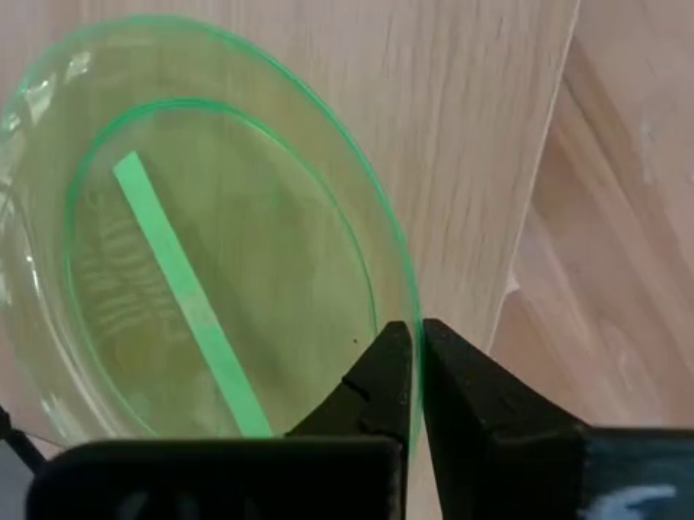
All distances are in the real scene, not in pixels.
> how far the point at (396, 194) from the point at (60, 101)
11.1 cm
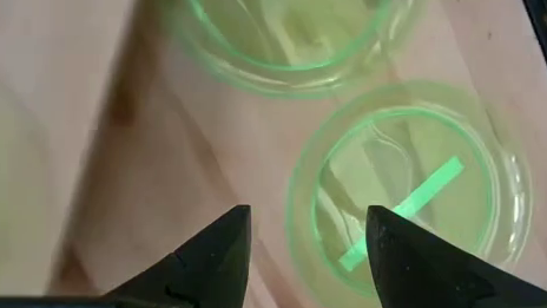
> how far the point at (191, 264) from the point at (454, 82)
22.8 cm
